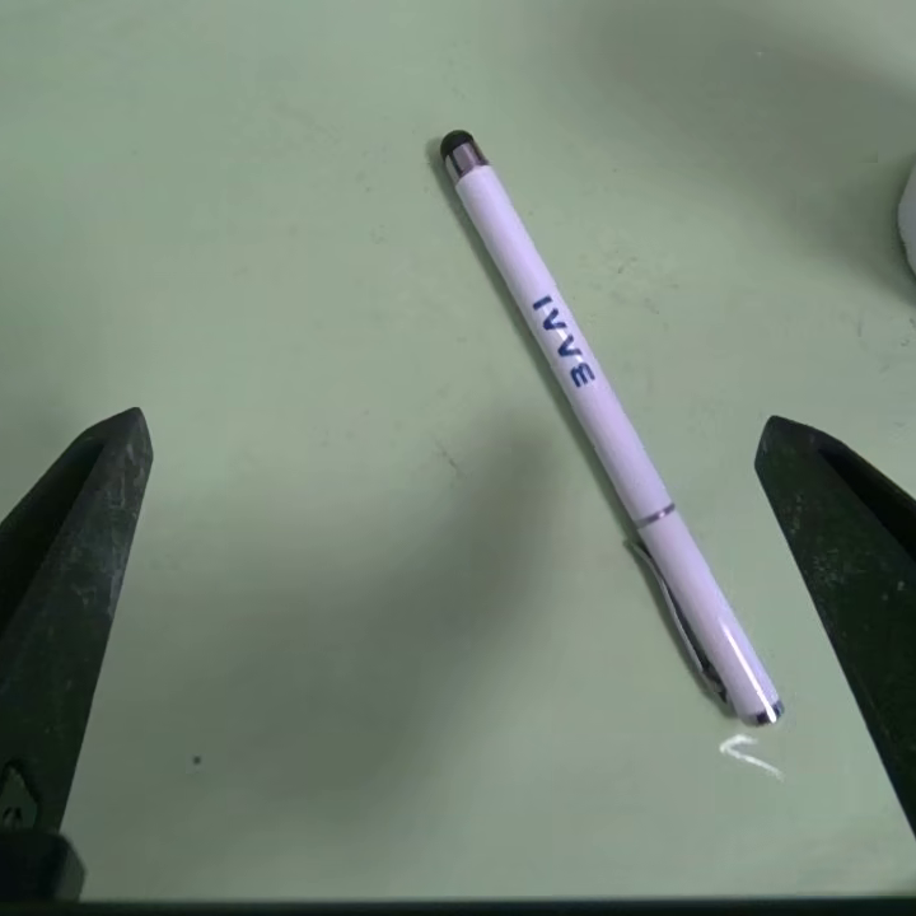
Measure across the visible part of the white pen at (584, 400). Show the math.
Real size ≈ 13.6 cm
Edges: (444, 139), (759, 723)
Size in the image = √((759 - 444)² + (723 - 139)²) = 664 px
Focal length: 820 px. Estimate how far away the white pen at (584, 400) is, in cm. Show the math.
Depth = focal length × real size / size in the image = 820 × 13.6 / 664 = 16.8 cm
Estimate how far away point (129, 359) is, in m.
0.170
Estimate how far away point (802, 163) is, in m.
0.185
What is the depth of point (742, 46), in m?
0.187
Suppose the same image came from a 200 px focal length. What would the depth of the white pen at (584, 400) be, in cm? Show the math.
Depth = focal length × real size / size in the image = 200 × 13.6 / 664 = 4.1 cm
